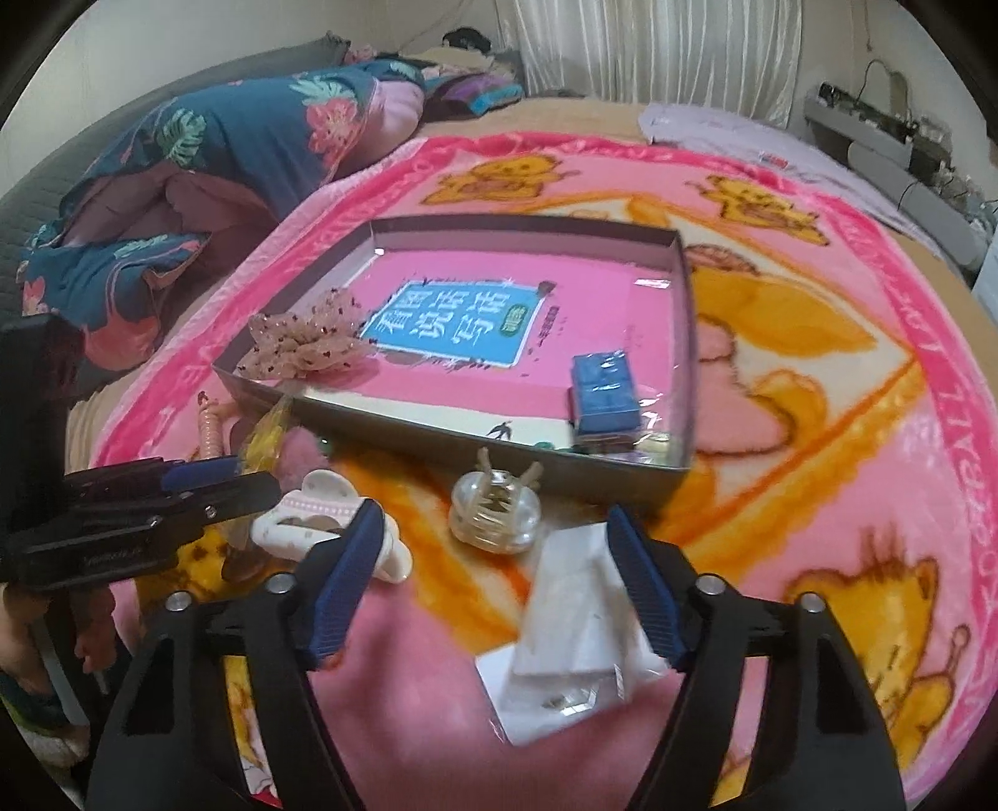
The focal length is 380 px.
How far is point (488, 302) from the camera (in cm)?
26.8
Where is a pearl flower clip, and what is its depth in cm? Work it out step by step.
Location: (492, 511)
Opposite edges: (451, 491), (540, 515)
Apparent size = √((540 − 451)² + (515 − 491)²) = 92 px
True size ≈ 3.5 cm
Depth = focal length × true size / apparent size = 380 × 3.5 / 92 = 14.5 cm
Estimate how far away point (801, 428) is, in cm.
17.3
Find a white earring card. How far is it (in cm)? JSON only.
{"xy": [573, 631], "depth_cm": 10.8}
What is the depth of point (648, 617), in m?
0.08
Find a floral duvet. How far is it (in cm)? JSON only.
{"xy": [236, 162], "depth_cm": 35.7}
